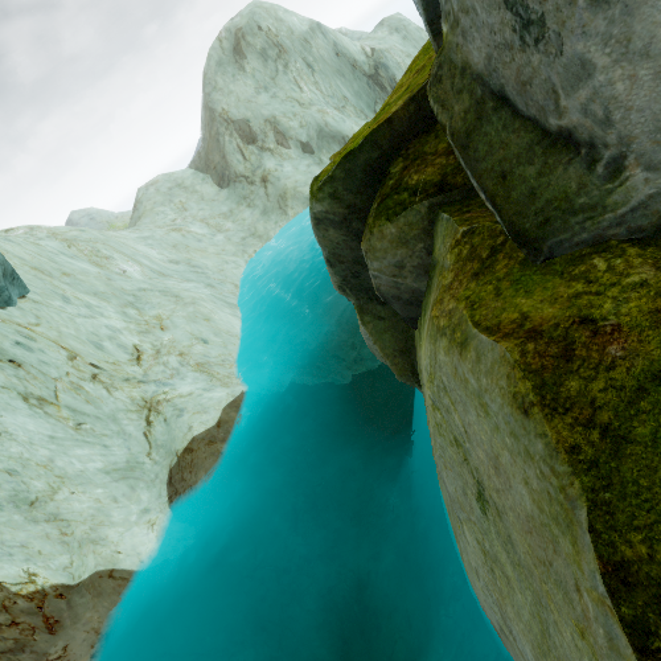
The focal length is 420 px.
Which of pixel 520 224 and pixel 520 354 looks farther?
pixel 520 224

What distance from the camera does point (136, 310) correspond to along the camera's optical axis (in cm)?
1960

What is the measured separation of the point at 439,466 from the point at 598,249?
384 centimetres

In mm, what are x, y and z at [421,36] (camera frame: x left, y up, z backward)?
(-8973, 29147, -40657)

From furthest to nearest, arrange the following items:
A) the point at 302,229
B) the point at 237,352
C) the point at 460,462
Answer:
1. the point at 302,229
2. the point at 237,352
3. the point at 460,462

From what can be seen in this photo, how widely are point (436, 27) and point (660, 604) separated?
21.8ft

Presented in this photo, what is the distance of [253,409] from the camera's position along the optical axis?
16427 millimetres

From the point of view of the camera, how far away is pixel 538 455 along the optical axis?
9.32ft

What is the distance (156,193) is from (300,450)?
90.0 feet

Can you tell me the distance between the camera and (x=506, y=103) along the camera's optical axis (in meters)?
3.34

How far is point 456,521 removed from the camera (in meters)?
6.84

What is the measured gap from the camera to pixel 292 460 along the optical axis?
15.6 meters

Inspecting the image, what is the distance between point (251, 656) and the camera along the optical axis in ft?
38.9

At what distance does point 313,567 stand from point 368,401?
8.22 m

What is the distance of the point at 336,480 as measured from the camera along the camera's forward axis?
15.1m

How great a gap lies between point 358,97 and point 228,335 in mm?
27777

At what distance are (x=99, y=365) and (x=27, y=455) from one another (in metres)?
3.79

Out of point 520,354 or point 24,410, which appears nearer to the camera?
point 520,354

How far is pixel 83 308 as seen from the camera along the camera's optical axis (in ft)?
58.7

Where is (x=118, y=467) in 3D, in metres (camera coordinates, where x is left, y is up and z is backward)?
(7.32, -4.69, -14.90)

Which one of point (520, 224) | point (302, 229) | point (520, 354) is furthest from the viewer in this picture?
point (302, 229)

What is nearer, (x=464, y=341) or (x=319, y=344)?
(x=464, y=341)

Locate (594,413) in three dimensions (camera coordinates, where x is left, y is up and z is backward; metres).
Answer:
(-1.60, -0.49, -2.56)
